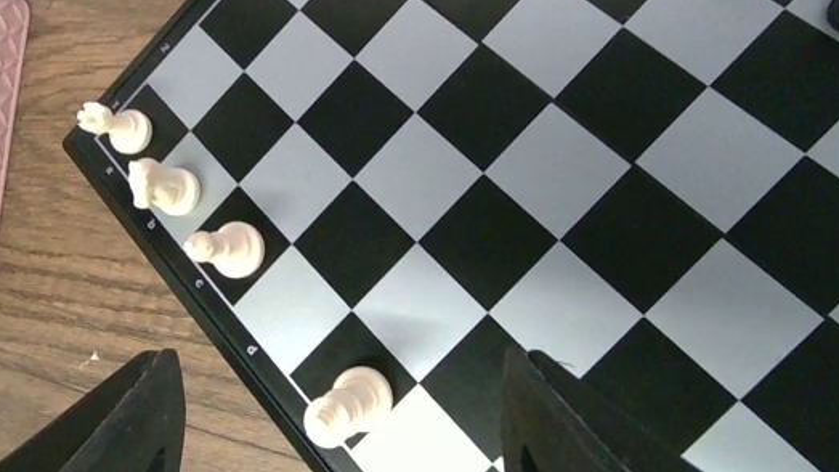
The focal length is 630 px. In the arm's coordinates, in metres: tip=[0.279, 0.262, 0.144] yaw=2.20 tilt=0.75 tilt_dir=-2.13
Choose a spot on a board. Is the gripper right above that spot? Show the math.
Board: pixel (502, 111)
Where the gripper would land: (457, 356)
Gap right in the picture ≈ 0.018 m
Gap up in the picture ≈ 0.078 m
Picture right, in the arm's axes = (cos(yaw), sin(yaw)) = (cos(2.20), sin(2.20)) = (-0.589, 0.808)
Picture up, in the arm's axes = (-sin(yaw), cos(yaw)) = (-0.808, -0.589)
Move = gap right * picture right + gap up * picture up = 0.018 * (-0.589, 0.808) + 0.078 * (-0.808, -0.589) = (-0.074, -0.031) m
Goal = tip + move = (0.279, 0.262) + (-0.074, -0.031) = (0.205, 0.231) m
Length of the move = sqrt((-0.074)^2 + (-0.031)^2) = 0.080 m
Lined up (within 0.02 m)? 0.080 >= 0.02, so no
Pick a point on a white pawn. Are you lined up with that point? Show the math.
White pawn: pixel (235, 248)
Where the gripper would land: (457, 356)
Gap right in the picture ≈ -0.072 m
Gap up in the picture ≈ 0.034 m
Picture right, in the arm's axes = (cos(yaw), sin(yaw)) = (cos(2.20), sin(2.20)) = (-0.589, 0.808)
Picture up, in the arm's axes = (-sin(yaw), cos(yaw)) = (-0.808, -0.589)
Move = gap right * picture right + gap up * picture up = -0.072 * (-0.589, 0.808) + 0.034 * (-0.808, -0.589) = (0.015, -0.078) m
Goal = tip + move = (0.279, 0.262) + (0.015, -0.078) = (0.294, 0.184) m
Length of the move = sqrt(0.015^2 + (-0.078)^2) = 0.079 m
Lined up (within 0.02 m)? 0.079 >= 0.02, so no
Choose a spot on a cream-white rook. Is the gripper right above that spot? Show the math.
Cream-white rook: pixel (167, 188)
Where the gripper would land: (457, 356)
Gap right in the picture ≈ -0.098 m
Gap up in the picture ≈ 0.056 m
Picture right, in the arm's axes = (cos(yaw), sin(yaw)) = (cos(2.20), sin(2.20)) = (-0.589, 0.808)
Picture up, in the arm's axes = (-sin(yaw), cos(yaw)) = (-0.808, -0.589)
Move = gap right * picture right + gap up * picture up = -0.098 * (-0.589, 0.808) + 0.056 * (-0.808, -0.589) = (0.012, -0.112) m
Goal = tip + move = (0.279, 0.262) + (0.012, -0.112) = (0.291, 0.150) m
Length of the move = sqrt(0.012^2 + (-0.112)^2) = 0.113 m
Lined up (within 0.02 m)? 0.113 >= 0.02, so no
